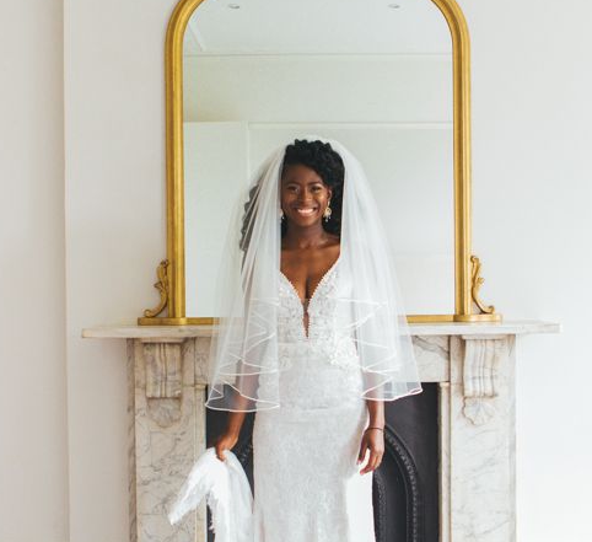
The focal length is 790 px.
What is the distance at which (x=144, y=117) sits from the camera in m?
3.24

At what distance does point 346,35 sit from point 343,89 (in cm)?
23

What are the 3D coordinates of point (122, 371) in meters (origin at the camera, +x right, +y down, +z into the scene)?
(-0.72, 0.42, 3.26)

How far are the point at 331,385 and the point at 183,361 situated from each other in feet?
2.91

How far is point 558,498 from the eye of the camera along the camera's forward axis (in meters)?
3.24

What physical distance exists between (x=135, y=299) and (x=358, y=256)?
3.92 ft

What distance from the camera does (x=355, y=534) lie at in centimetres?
243

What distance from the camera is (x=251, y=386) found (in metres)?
2.48

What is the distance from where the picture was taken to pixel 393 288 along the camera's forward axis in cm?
250

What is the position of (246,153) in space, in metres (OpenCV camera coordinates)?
(-0.20, -0.47, 3.16)

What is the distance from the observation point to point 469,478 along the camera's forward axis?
311 cm

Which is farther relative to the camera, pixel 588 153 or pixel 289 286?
pixel 588 153

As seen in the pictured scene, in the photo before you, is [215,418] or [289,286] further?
[215,418]

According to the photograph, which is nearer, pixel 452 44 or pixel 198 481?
pixel 198 481

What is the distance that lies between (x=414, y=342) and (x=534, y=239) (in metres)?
0.67

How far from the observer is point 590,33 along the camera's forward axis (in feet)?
10.7

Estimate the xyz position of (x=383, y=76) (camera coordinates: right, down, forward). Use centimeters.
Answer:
(35, -78, 320)

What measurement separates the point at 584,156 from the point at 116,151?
191cm

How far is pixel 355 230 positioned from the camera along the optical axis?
7.97 ft

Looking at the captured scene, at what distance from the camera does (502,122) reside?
10.6ft

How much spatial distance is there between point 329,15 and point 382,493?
6.41ft
